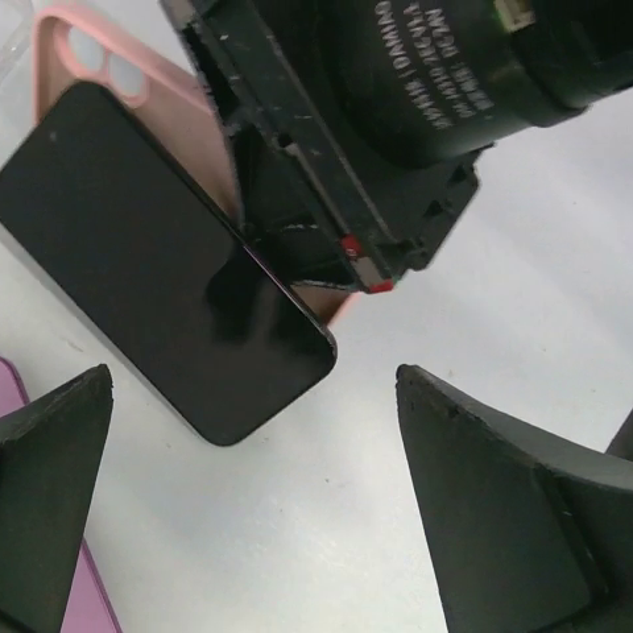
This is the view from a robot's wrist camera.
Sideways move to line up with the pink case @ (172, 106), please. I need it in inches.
About 1.1 inches to the left.
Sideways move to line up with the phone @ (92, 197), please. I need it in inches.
About 2.4 inches to the left.
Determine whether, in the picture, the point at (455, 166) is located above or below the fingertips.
The point at (455, 166) appears above the fingertips in the picture.
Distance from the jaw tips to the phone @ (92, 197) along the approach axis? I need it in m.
0.081 meters or so.
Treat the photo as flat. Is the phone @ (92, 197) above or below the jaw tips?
In the photo, the phone @ (92, 197) is above the jaw tips.
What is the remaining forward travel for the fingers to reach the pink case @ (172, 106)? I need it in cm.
8.9 centimeters from the fingertips.
